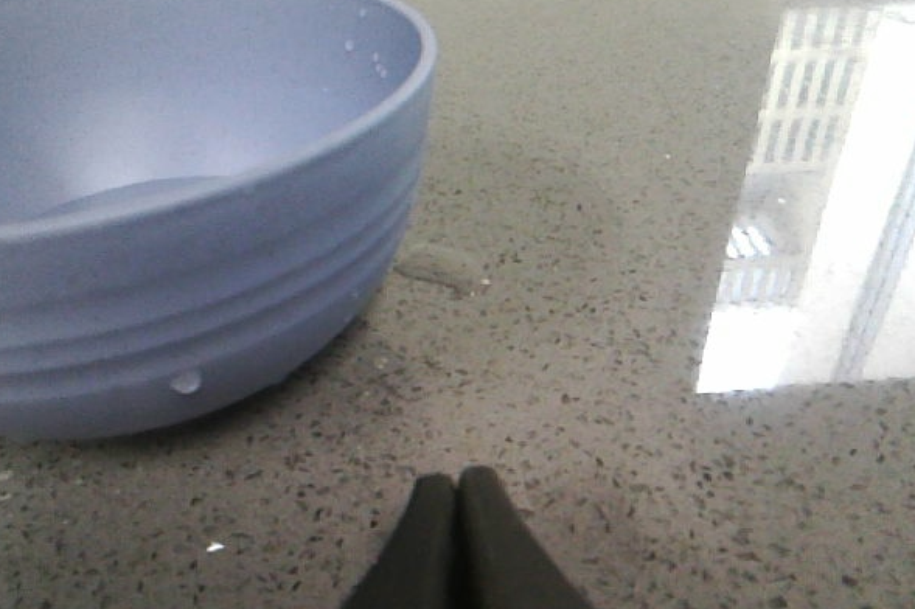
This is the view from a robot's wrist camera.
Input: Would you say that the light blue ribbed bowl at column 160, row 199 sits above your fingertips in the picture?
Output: yes
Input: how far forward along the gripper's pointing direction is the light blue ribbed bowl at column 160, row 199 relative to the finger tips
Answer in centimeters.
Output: 1.5
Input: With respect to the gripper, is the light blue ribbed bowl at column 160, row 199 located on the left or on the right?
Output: left
